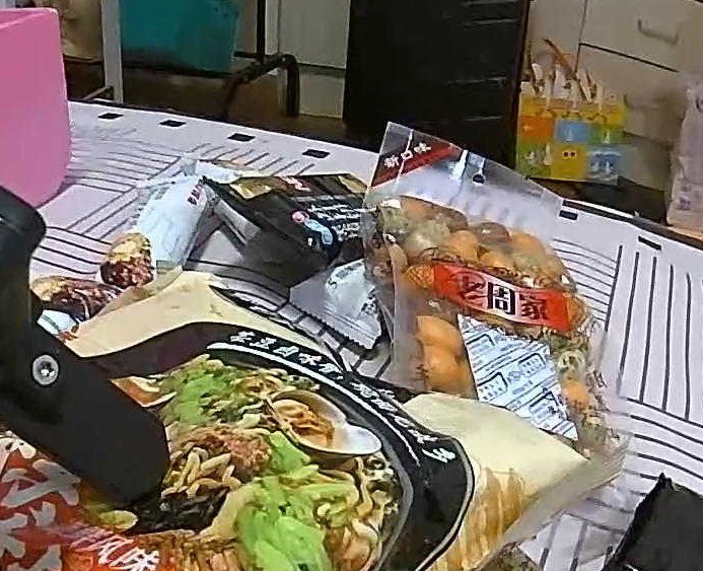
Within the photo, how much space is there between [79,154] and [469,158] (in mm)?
259

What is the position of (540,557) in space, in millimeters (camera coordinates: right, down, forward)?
(62, 81, 222)

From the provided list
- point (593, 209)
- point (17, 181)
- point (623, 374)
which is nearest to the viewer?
point (623, 374)

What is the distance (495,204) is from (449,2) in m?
1.233

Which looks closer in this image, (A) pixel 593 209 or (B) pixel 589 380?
(B) pixel 589 380

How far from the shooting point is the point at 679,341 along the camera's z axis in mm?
347

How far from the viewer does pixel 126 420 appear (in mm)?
119

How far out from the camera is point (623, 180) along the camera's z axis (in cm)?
176.3

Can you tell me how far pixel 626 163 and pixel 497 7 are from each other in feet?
1.762

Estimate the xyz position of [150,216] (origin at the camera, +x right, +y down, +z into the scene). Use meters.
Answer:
(-0.085, -0.031, 0.322)

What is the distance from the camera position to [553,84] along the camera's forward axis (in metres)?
1.644

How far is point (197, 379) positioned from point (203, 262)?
200 mm

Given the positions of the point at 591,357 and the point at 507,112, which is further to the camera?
the point at 507,112

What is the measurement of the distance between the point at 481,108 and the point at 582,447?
4.667 feet

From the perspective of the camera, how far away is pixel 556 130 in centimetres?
165.1

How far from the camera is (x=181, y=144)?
49.5 cm

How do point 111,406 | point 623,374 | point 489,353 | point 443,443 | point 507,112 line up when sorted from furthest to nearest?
point 507,112
point 623,374
point 489,353
point 443,443
point 111,406

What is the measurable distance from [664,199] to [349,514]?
1.777m

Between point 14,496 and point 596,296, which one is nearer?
point 14,496

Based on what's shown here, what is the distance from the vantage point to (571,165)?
1687 millimetres

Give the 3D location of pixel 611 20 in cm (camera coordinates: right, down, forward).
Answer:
(61.9, -63.1, 161.3)

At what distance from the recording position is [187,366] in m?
0.154

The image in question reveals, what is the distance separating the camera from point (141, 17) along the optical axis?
1457mm
